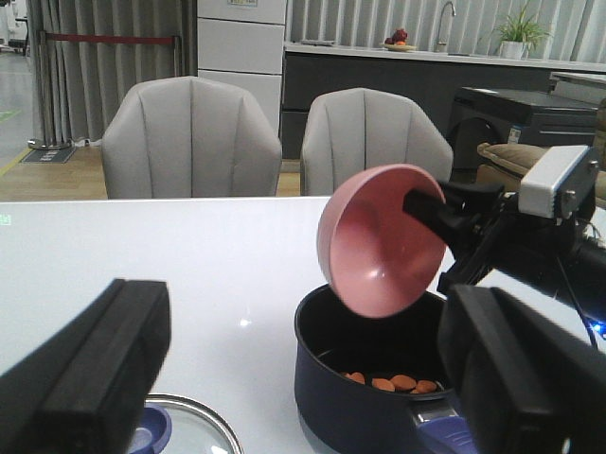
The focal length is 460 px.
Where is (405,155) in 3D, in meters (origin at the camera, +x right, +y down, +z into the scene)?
(0.322, -0.160, 1.467)

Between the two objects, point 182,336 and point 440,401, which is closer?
point 440,401

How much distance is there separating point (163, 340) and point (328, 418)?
0.337 metres

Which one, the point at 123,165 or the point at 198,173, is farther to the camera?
the point at 198,173

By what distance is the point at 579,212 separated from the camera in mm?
318

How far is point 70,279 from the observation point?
62.1 centimetres

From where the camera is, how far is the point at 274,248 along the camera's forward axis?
75.2 cm

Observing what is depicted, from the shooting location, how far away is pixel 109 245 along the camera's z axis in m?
0.717

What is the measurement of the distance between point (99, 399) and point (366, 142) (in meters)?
1.448

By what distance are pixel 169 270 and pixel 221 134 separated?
0.762 m

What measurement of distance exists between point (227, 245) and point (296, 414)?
36.0 cm

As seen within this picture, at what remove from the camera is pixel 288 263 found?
2.327 ft

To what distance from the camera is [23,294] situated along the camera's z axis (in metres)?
0.581

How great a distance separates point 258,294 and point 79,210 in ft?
1.343

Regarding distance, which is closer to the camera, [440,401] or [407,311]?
[440,401]

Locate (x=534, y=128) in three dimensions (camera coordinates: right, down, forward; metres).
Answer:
(0.993, -0.336, 2.014)

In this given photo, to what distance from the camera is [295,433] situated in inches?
16.36

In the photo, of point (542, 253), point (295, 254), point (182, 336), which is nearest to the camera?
point (542, 253)

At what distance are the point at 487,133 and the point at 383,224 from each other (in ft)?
6.566

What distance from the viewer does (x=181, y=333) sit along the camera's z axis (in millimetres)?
533

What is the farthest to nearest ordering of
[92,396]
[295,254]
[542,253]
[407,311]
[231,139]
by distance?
[231,139]
[295,254]
[407,311]
[542,253]
[92,396]

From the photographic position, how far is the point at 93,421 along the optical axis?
0.066 meters

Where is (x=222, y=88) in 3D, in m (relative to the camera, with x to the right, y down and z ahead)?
(-0.244, -0.351, 1.387)
